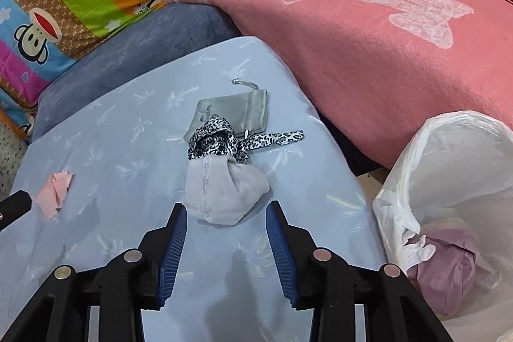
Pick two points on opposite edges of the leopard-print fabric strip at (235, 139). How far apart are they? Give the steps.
Real size ≈ 10.3 cm
Edge pixels: (191, 136), (290, 143)
Apparent size = √((290 − 191)² + (143 − 136)²) = 99 px
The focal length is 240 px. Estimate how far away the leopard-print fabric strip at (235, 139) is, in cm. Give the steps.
Distance = focal length × real size / apparent size = 240 × 10.3 / 99 = 25.0 cm
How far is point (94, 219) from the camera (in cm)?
26.4
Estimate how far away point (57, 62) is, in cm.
73.8
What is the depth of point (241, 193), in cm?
19.2
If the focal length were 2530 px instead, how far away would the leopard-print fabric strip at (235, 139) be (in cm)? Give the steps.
Distance = focal length × real size / apparent size = 2530 × 10.3 / 99 = 263.2 cm
